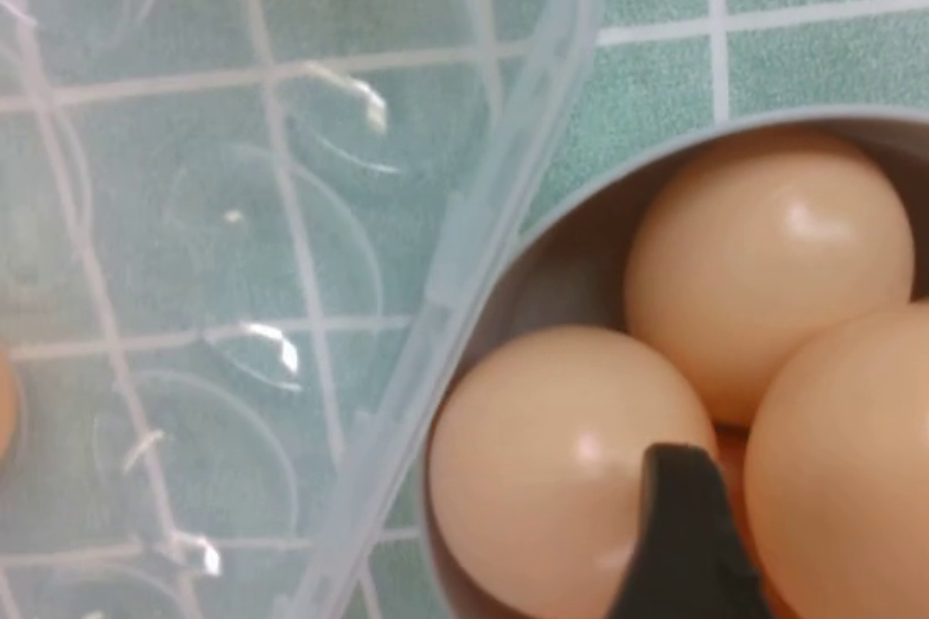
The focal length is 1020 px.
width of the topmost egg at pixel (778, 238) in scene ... 43 mm
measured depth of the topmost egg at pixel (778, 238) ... 146 mm
